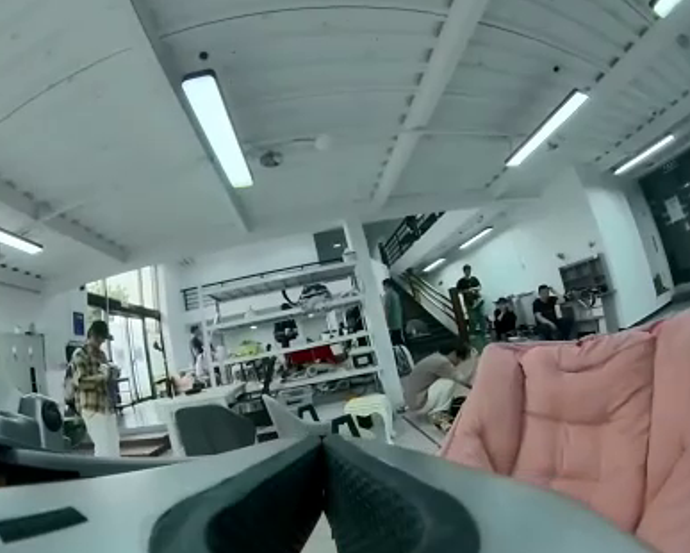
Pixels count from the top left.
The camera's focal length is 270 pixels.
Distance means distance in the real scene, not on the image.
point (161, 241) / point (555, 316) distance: 6.4 m.
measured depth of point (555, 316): 3.9 m.
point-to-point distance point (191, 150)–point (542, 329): 5.6 m.
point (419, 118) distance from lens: 2.4 m.
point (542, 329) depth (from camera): 4.1 m.
